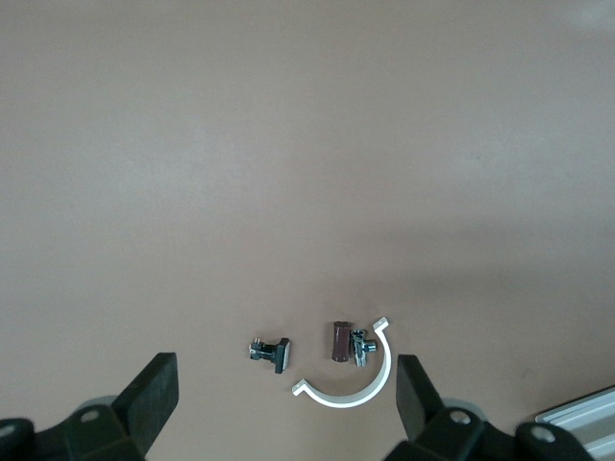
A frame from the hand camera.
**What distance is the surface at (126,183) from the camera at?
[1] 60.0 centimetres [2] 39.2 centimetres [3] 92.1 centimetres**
[1]

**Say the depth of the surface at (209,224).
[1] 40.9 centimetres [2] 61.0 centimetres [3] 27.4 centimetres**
[2]

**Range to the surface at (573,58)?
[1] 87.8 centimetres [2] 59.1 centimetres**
[2]

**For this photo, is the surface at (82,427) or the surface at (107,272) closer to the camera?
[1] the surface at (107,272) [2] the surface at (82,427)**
[2]

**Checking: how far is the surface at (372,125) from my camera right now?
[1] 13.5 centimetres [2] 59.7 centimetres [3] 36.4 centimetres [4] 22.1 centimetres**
[2]

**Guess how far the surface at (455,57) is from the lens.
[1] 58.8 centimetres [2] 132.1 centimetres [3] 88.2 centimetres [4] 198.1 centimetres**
[1]

